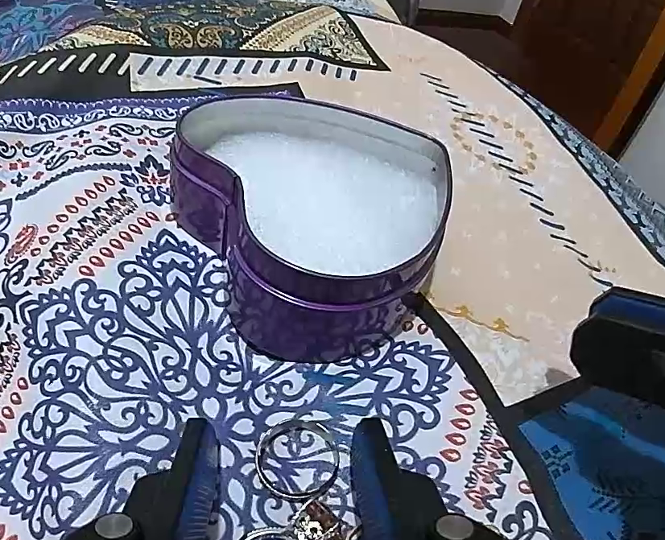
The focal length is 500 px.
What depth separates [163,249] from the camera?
0.158 meters

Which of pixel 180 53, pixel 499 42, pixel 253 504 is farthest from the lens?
pixel 499 42

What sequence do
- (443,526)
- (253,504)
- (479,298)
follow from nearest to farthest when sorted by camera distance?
(443,526) → (253,504) → (479,298)

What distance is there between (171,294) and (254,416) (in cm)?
4.6

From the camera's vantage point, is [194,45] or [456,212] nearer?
[456,212]

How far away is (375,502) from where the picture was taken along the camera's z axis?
0.286 ft

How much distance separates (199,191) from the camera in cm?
15.2

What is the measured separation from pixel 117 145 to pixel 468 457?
17.1cm

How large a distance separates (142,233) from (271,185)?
4.7 cm

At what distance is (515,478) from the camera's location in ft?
0.397

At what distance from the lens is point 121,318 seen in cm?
13.3

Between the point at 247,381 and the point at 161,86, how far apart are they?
0.160 meters

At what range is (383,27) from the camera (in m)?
0.339

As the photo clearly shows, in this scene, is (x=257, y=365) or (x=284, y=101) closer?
(x=257, y=365)

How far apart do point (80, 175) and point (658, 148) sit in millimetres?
1219

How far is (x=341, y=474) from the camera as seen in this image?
12.1 cm

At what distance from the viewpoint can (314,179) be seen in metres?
0.169

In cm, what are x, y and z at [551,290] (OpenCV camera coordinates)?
(9.1, 0.7, 19.0)

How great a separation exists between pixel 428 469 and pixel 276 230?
79 mm

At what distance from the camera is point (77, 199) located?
0.520 feet

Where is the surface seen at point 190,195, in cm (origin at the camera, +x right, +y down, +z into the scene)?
(-4.6, -2.5, 15.7)

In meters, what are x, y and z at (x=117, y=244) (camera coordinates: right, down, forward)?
(-0.070, -0.009, 0.151)

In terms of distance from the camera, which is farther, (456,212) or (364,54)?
(364,54)
